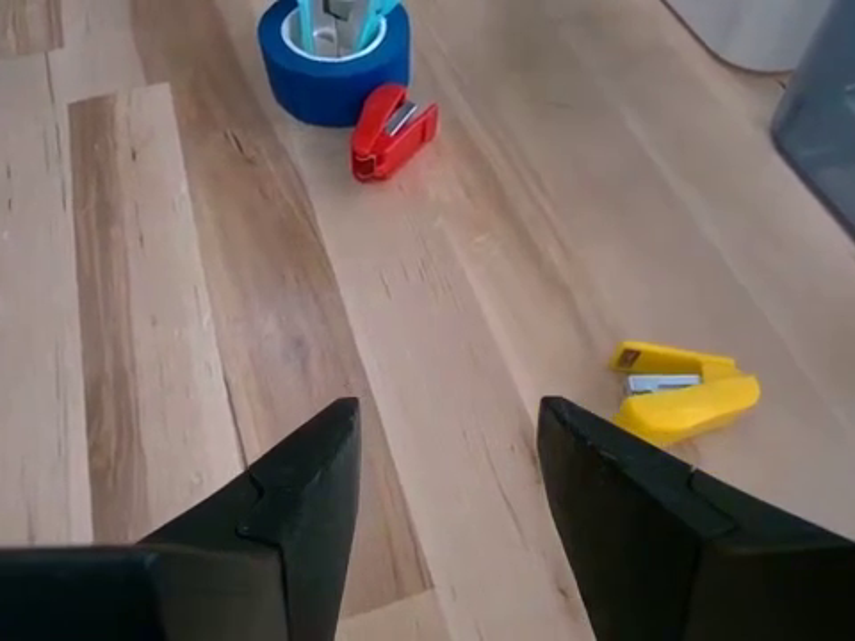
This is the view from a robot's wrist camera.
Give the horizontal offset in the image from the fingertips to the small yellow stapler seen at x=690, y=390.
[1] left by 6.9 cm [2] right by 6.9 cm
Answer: 2
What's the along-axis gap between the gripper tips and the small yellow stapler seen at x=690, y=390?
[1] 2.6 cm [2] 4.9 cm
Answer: 2
